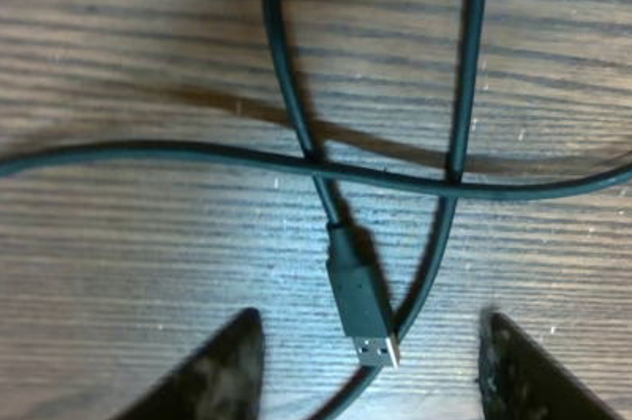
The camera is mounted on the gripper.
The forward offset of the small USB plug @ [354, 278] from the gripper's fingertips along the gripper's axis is 0.040 meters.
